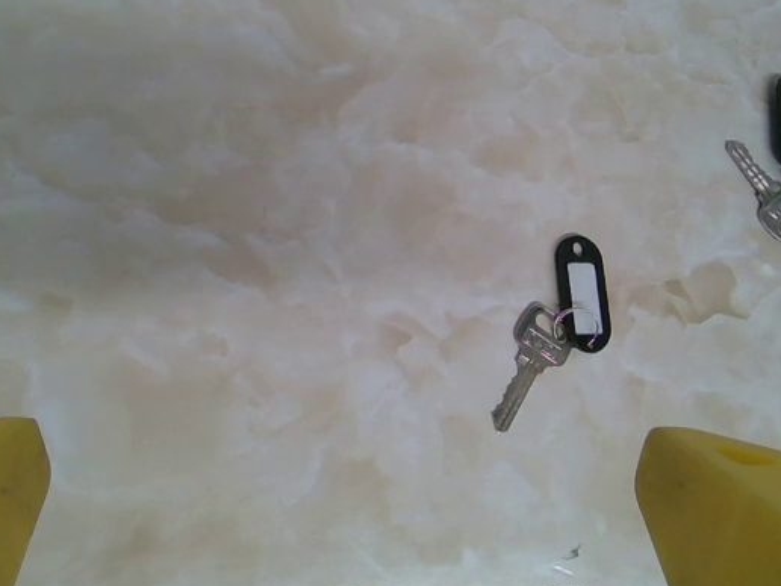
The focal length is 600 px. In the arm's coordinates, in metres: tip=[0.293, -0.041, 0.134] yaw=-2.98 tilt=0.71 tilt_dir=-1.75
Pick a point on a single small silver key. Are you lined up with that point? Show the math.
Single small silver key: at (525, 368)
Going straight down, the gripper lands at: (245, 401)
Offset right in the image ~ 0.111 m
Offset up in the image ~ 0.011 m
Image right, in the arm's axes = (cos(yaw), sin(yaw)) = (cos(-2.98), sin(-2.98)) = (-0.987, -0.161)
Image up, in the arm's axes = (-sin(yaw), cos(yaw)) = (0.161, -0.987)
Move = offset right * image right + offset up * image up = 0.111 * (-0.987, -0.161) + 0.011 * (0.161, -0.987) = (-0.108, -0.029) m
Goal = tip + move = (0.293, -0.041) + (-0.108, -0.029) = (0.185, -0.070) m
Distance to move = sqrt((-0.108)**2 + (-0.029)**2) = 0.112 m
Lined up (within 0.02 m)? 0.112 >= 0.02, so no
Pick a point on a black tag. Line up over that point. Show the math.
Black tag: at (581, 294)
Going straight down, the gripper lands at: (245, 401)
Offset right in the image ~ 0.138 m
Offset up in the image ~ 0.041 m
Image right, in the arm's axes = (cos(yaw), sin(yaw)) = (cos(-2.98), sin(-2.98)) = (-0.987, -0.161)
Image up, in the arm's axes = (-sin(yaw), cos(yaw)) = (0.161, -0.987)
Move = offset right * image right + offset up * image up = 0.138 * (-0.987, -0.161) + 0.041 * (0.161, -0.987) = (-0.130, -0.063) m
Goal = tip + move = (0.293, -0.041) + (-0.130, -0.063) = (0.163, -0.104) m
Distance to move = sqrt((-0.130)**2 + (-0.063)**2) = 0.144 m
Lined up before the move (within 0.02 m)? 0.144 >= 0.02, so no
